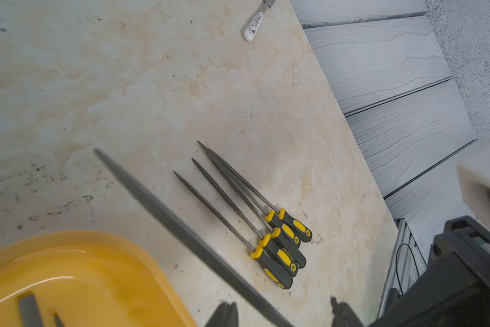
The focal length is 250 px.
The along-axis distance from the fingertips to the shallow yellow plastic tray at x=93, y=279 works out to 0.057 m.
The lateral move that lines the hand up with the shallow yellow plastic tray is 0.125 m to the left.
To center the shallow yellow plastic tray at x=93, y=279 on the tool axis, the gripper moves 0.125 m to the left and 0.056 m down.
